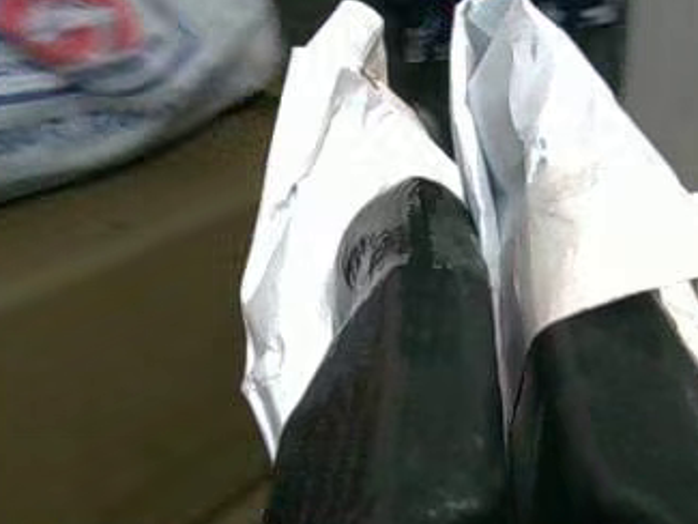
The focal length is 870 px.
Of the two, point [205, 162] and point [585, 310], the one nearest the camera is point [585, 310].
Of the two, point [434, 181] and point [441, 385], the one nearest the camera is point [441, 385].
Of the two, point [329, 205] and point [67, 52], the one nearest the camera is point [329, 205].
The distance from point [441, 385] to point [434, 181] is 4.4 cm.
